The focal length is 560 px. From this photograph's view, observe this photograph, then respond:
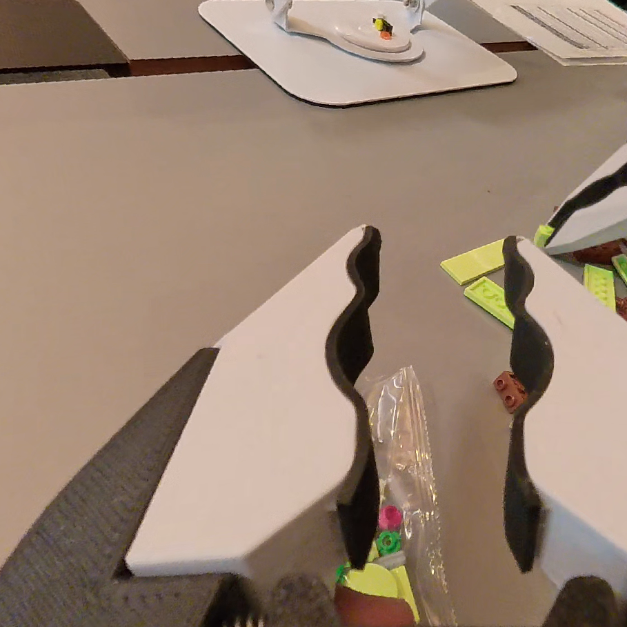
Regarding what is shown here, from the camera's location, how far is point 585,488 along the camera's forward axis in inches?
2.57

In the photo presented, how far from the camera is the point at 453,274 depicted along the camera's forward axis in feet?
0.86

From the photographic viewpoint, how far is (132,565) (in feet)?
0.23

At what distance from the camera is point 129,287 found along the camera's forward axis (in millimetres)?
244

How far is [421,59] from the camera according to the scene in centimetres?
44.1

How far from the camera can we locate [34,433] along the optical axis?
19.8 centimetres

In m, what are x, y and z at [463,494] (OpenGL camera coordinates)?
(0.054, -0.063, -0.187)

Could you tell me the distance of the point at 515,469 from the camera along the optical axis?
0.07m

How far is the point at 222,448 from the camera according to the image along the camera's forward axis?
0.08 metres

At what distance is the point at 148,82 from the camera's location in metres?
0.36
